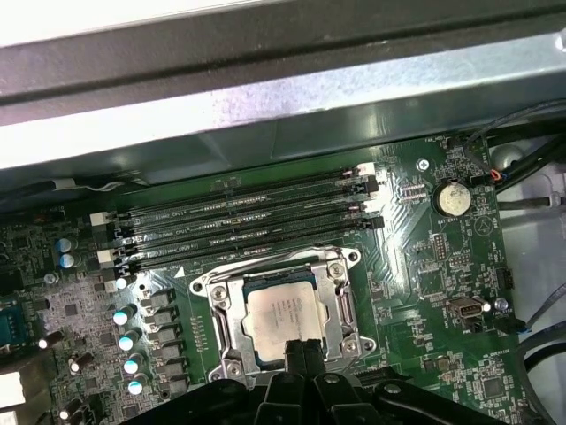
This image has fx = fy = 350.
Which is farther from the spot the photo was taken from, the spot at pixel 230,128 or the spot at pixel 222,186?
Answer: the spot at pixel 222,186
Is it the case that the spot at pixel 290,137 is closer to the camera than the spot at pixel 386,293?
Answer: yes
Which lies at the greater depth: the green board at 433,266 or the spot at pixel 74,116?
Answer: the green board at 433,266
